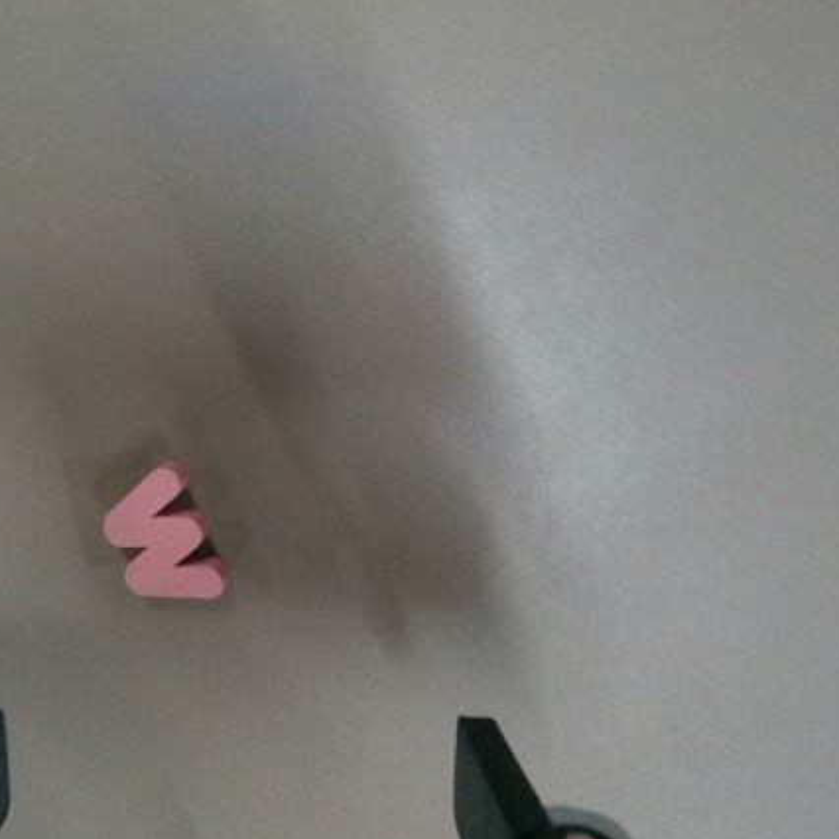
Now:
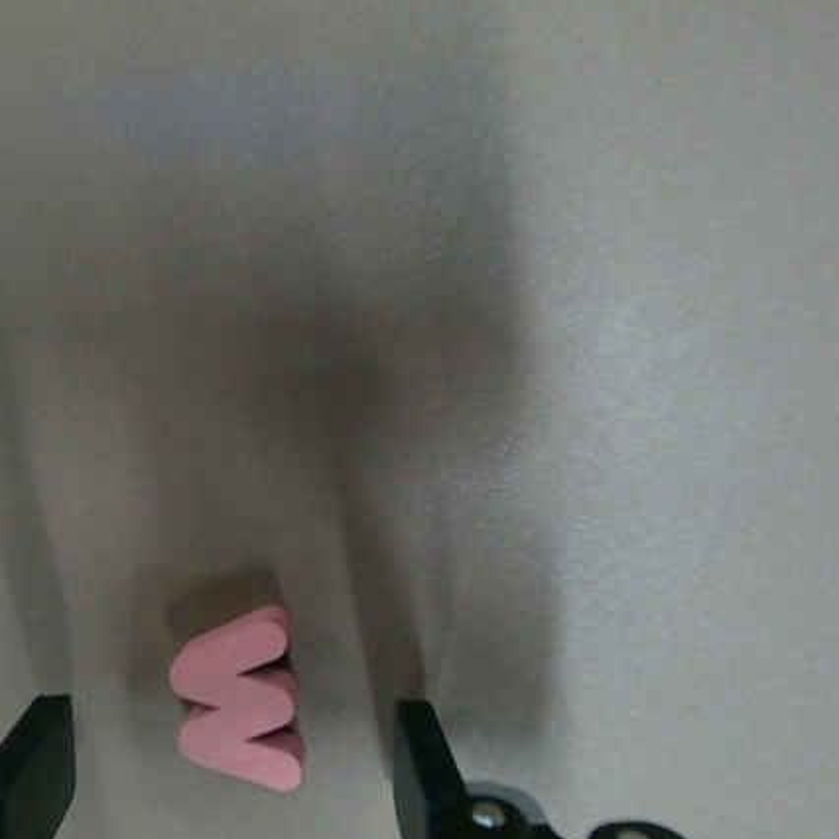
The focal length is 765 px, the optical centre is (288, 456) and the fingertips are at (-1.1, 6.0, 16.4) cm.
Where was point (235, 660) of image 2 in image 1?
[148, 506]
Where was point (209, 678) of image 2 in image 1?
[134, 526]
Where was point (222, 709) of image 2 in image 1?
[149, 547]
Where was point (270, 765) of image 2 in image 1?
[198, 582]
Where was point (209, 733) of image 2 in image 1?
[145, 569]
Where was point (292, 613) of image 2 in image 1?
[185, 462]
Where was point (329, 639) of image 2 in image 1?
[218, 475]
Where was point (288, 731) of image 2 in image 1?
[207, 554]
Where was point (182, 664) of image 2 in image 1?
[111, 521]
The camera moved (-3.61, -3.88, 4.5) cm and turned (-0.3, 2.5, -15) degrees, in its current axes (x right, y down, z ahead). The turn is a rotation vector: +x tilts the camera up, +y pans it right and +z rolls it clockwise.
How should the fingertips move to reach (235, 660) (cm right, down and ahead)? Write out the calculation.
Match in image 1: (148, 506)
Lens distortion: small
Without the rotation = (148, 506) rotated by (0.3, -2.5, 15) degrees = (106, 460)
Parallax in y = 460 - 660 = -200 px
Pixels from centre = 460 - 456 = 4 px
Depth = (focal length * move down - pixels from centre * move ahead) / parallax = (765 * (-3.88) - 4 * 4.5) / (-200) = (-2968.2 - 18) / (-200) = -2986.2 / (-200) = 14.9 cm
Right of the camera = (x - centre x) * depth / focal length = (235 - 288) * 14.9 / 765 = -1.0 cm
Down from the camera = (y - centre y) * depth / focal length = (660 - 456) * 14.9 / 765 = 4.0 cm
Offset = (right, down, depth) - fingertips = (-1.0, 4.0, 14.9) - (-1.1, 6.0, 16.4) = (0.1, -2.0, -1.5) cm
Between the fingers? no
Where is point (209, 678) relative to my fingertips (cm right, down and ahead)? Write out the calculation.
Match in image 1: (134, 526)
Lens distortion: small
Without the rotation = (134, 526) rotated by (0.3, -2.5, 15) degrees = (87, 476)
Parallax in y = 476 - 678 = -202 px
Pixels from centre = 476 - 456 = 20 px
Depth = (focal length * move down - pixels from centre * move ahead) / parallax = (765 * (-3.88) - 20 * 4.5) / (-202) = (-2968.2 - 90) / (-202) = -3058.2 / (-202) = 15.1 cm
Right of the camera = (x - centre x) * depth / focal length = (209 - 288) * 15.1 / 765 = -1.6 cm
Down from the camera = (y - centre y) * depth / focal length = (678 - 456) * 15.1 / 765 = 4.4 cm
Offset = (right, down, depth) - fingertips = (-1.6, 4.4, 15.1) - (-1.1, 6.0, 16.4) = (-0.5, -1.6, -1.3) cm
Between the fingers? maybe
